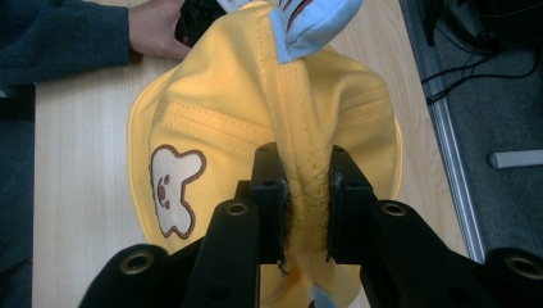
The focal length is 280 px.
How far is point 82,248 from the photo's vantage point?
339mm

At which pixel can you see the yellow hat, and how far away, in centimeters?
(307, 186), 8.9 centimeters

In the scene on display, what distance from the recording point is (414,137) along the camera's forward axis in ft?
1.540

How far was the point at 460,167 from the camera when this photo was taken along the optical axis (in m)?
1.203

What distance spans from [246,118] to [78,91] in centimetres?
36.7

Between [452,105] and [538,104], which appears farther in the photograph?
[538,104]

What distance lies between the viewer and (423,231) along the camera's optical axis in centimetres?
6.4

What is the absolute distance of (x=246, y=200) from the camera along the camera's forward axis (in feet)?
0.248

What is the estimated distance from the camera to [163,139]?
0.131m

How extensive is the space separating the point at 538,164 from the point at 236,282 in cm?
175.2

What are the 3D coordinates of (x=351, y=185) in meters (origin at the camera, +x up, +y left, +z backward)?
(-0.009, -0.023, -0.079)

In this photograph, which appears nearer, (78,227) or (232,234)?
(232,234)

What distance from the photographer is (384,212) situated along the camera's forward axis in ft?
0.234

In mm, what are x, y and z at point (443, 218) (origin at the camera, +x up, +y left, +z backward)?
(-106, -280, -449)

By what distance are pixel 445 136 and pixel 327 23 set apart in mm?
1369

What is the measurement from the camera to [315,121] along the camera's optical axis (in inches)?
3.47

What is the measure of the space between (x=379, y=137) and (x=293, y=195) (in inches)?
3.08
